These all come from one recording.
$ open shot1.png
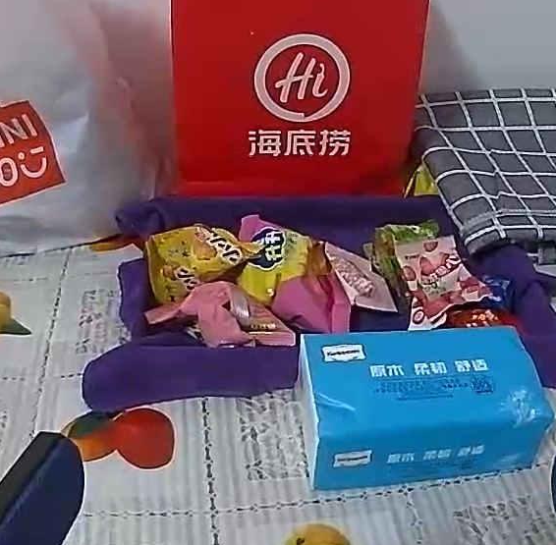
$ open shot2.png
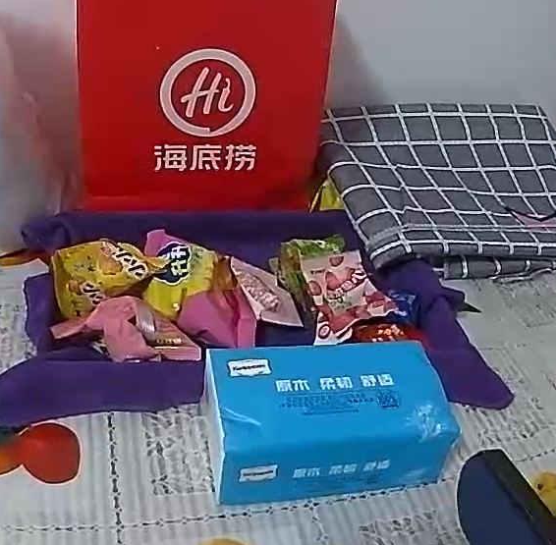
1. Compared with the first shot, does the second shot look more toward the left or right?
right
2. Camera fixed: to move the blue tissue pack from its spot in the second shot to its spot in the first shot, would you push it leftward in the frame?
no
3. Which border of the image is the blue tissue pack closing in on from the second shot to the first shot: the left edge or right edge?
right edge
